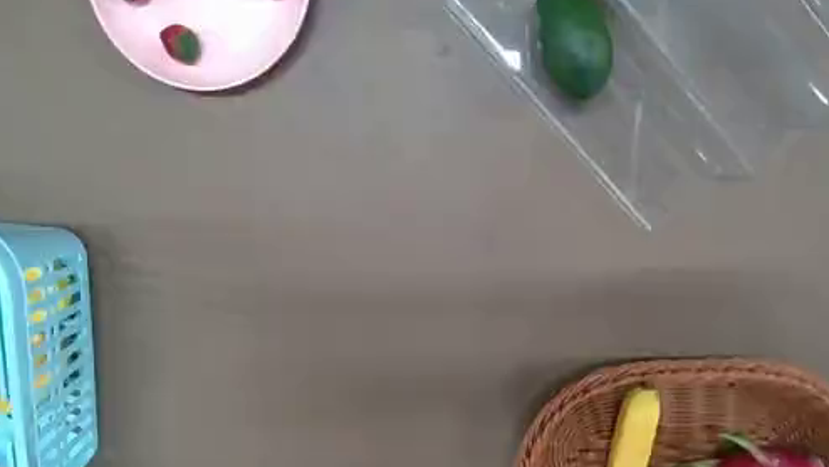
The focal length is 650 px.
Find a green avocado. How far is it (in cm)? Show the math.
Location: (574, 34)
Opposite edges: (538, 41), (609, 35)
Apparent span = sqrt((609 - 538)^2 + (41 - 35)^2) = 71 px
True span ≈ 5.5 cm
Depth = focal length * true span / apparent span = 650 * 5.5 / 71 = 50.4 cm
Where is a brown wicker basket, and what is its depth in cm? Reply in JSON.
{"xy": [772, 404], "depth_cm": 65.3}
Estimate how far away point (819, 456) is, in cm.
64.9
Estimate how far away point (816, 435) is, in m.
0.65
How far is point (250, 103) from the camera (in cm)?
60.9
